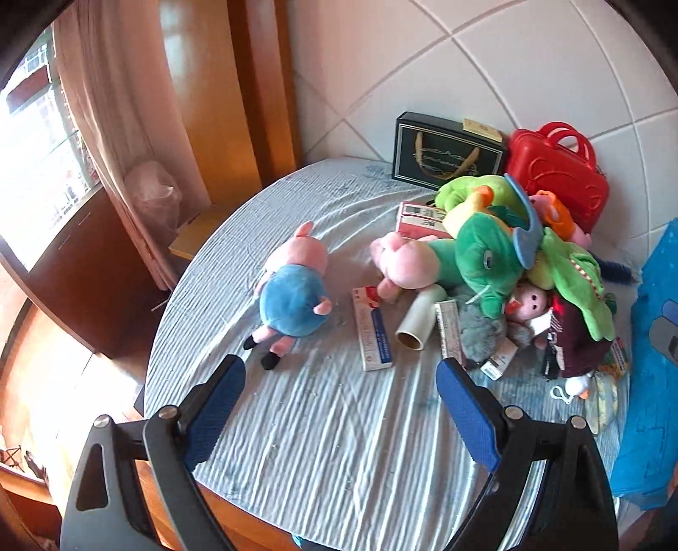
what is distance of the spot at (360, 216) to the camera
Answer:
21.4 inches from the camera.
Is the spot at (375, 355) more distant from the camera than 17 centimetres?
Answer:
yes
